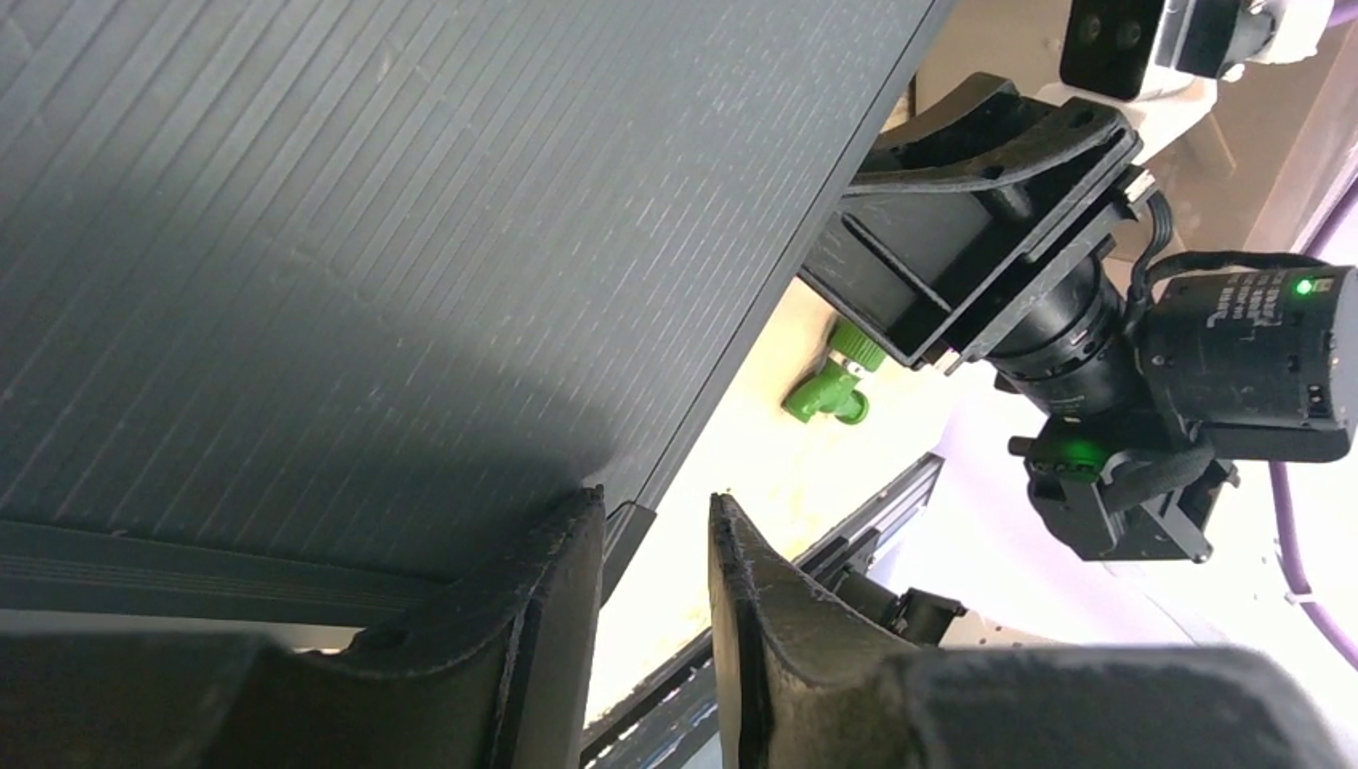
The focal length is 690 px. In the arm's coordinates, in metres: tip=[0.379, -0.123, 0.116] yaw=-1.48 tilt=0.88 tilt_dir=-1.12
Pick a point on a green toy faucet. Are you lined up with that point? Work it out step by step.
Green toy faucet: at (827, 393)
Going straight down, the gripper lands at: (617, 481)
Offset right in the image ≈ 0.273 m
Offset up in the image ≈ -0.146 m, ignoring height (the point only appears above the landing spot because of the viewpoint)
Image right, in the arm's axes = (cos(yaw), sin(yaw)) = (cos(-1.48), sin(-1.48)) = (0.091, -0.996)
Image up, in the arm's axes = (-sin(yaw), cos(yaw)) = (0.996, 0.091)
Move = offset right × image right + offset up × image up = 0.273 × (0.091, -0.996) + (-0.146) × (0.996, 0.091) = (-0.121, -0.285) m
Goal = tip + move = (0.379, -0.123) + (-0.121, -0.285) = (0.258, -0.408) m
Length of the move = √((-0.121)² + (-0.285)²) = 0.310 m
Lined up (within 0.02 m)? 0.310 ≥ 0.02, so no
